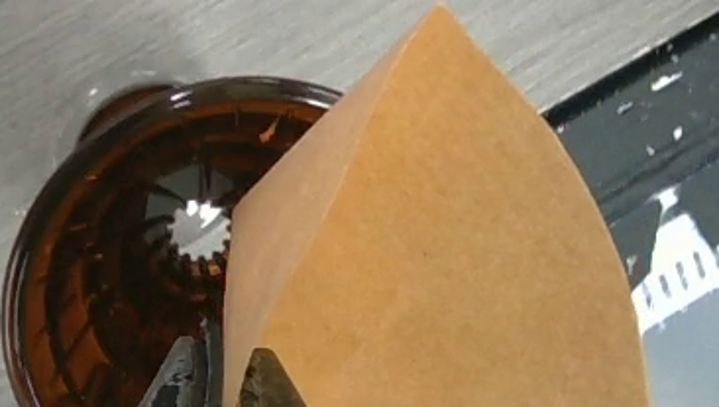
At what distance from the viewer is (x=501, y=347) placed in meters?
0.139

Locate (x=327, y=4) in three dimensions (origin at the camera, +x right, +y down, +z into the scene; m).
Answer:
(-0.016, -0.089, 0.388)

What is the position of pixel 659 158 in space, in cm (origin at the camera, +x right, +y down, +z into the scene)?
(15.1, -2.2, 46.2)

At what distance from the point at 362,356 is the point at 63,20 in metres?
0.271

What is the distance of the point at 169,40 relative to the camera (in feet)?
1.209

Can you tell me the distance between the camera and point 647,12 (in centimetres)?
44.3

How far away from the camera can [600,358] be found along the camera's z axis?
0.142m

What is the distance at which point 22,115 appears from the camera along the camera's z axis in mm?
354

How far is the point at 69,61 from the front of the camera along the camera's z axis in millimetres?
356

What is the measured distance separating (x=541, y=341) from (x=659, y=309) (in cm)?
36.7

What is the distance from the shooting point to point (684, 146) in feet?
1.526

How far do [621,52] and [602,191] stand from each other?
7.0 cm

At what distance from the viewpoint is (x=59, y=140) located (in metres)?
0.361

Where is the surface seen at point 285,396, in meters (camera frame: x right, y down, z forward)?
(-0.010, 0.025, 0.109)

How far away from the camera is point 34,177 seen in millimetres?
361
